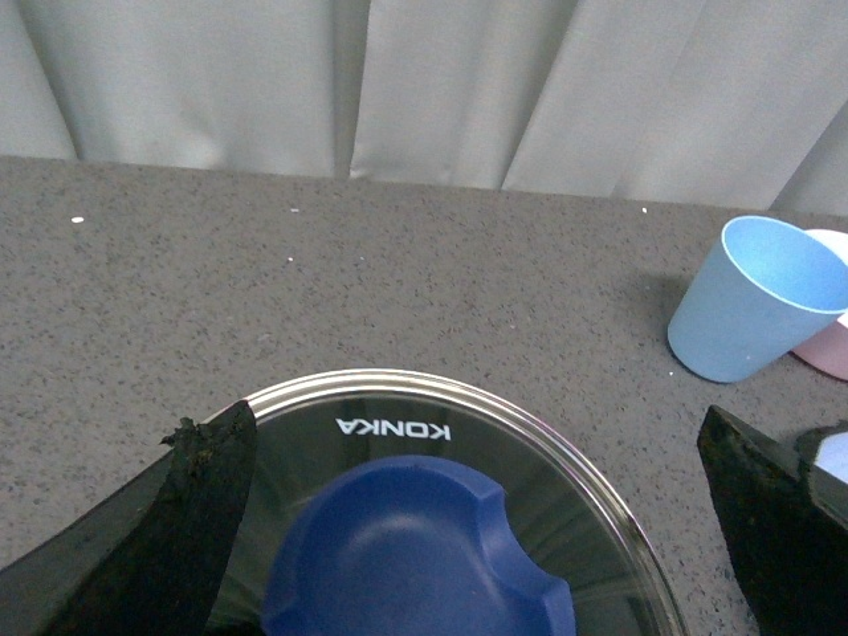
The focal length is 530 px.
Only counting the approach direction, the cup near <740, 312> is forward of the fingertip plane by eighteen centimetres.
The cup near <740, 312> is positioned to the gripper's right.
